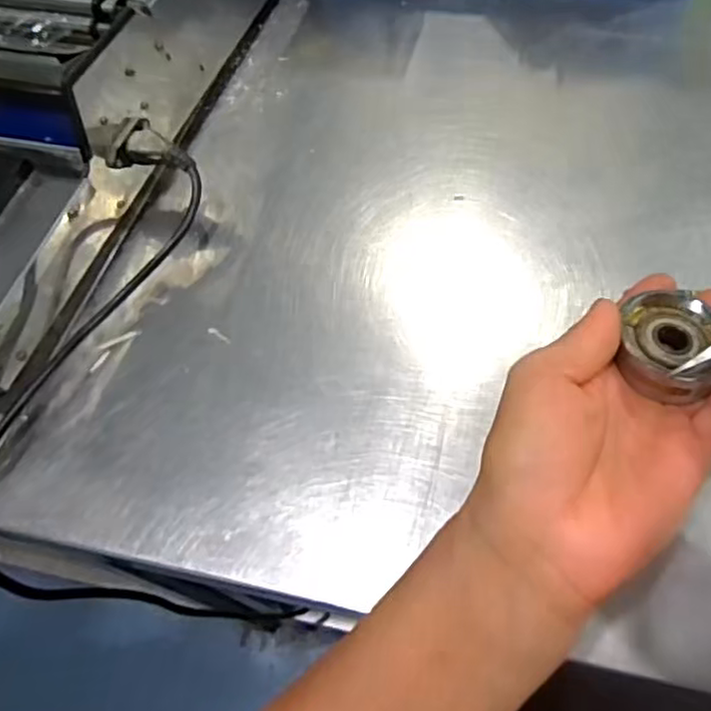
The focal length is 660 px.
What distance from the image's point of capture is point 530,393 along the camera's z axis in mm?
250

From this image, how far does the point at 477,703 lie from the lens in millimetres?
251

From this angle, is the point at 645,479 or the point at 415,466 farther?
the point at 415,466

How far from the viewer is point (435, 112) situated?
52.6cm

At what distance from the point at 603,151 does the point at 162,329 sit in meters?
0.352

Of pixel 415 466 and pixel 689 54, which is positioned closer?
pixel 415 466

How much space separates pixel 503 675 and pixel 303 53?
1.725ft

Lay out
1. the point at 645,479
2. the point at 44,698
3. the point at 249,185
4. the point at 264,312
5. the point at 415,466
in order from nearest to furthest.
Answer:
the point at 645,479
the point at 415,466
the point at 264,312
the point at 249,185
the point at 44,698

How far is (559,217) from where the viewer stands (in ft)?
1.502

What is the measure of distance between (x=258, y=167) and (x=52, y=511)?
0.905ft

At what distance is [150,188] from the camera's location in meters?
0.528

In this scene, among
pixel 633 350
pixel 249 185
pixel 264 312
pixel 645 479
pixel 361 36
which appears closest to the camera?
pixel 645 479

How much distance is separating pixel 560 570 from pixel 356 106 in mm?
426

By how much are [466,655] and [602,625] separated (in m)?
0.139

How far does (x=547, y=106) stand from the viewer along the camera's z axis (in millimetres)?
509

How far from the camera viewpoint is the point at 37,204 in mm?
467

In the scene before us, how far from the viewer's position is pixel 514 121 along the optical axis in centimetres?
50.7

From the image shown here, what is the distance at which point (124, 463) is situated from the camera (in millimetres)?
432

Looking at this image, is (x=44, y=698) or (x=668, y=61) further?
(x=44, y=698)

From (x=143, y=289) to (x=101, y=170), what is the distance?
89 millimetres

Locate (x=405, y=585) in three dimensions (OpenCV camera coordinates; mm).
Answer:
(21, 85, 268)

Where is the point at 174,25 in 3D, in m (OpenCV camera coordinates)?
(-0.141, -0.258, 0.494)

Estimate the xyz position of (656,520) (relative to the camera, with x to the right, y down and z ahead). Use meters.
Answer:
(0.110, 0.058, 0.240)
